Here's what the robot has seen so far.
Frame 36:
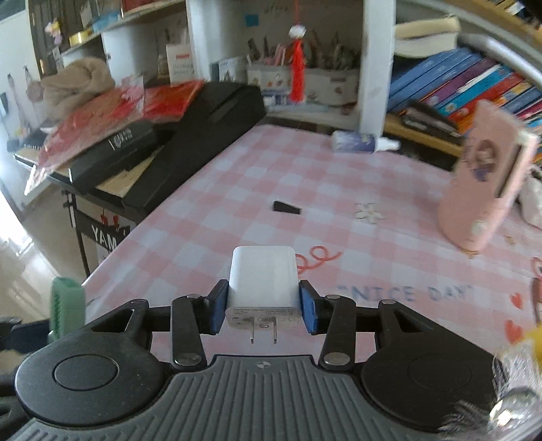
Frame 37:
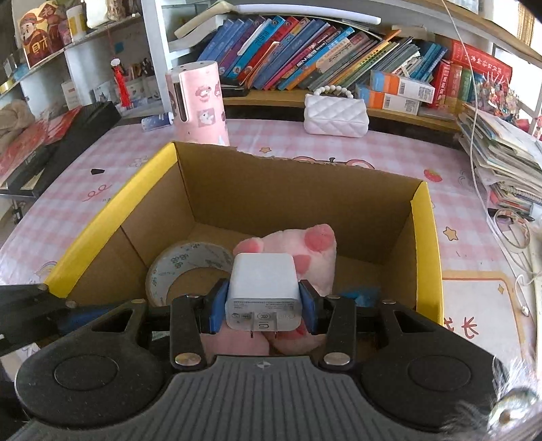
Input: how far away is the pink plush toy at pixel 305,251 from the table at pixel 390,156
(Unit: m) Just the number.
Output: 0.334
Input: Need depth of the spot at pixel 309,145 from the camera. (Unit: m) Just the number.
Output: 0.436
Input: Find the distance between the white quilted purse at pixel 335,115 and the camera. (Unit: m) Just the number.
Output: 0.425
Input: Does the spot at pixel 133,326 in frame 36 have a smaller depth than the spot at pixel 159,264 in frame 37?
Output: yes
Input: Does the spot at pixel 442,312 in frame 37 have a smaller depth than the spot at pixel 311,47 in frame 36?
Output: yes
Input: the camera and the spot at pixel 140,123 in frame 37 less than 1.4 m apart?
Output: yes
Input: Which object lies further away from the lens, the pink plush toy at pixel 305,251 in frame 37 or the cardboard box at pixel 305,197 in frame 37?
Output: cardboard box
